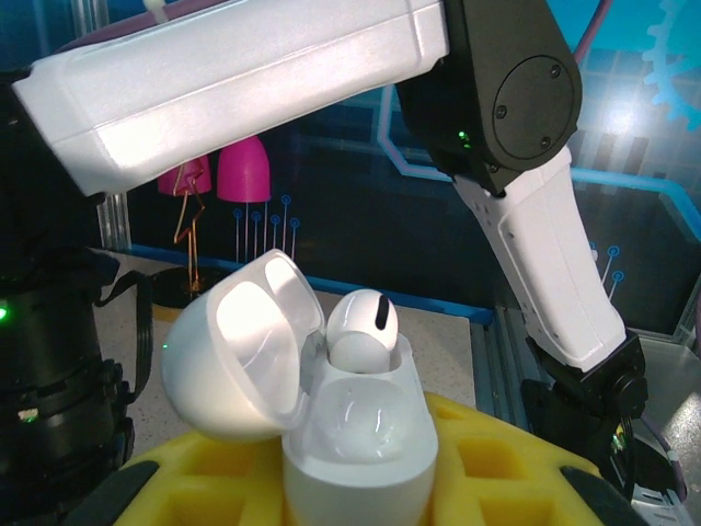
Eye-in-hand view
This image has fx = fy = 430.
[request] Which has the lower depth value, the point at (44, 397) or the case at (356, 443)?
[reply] the case at (356, 443)
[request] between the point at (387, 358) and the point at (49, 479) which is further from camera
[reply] the point at (49, 479)
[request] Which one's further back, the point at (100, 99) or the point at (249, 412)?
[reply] the point at (100, 99)
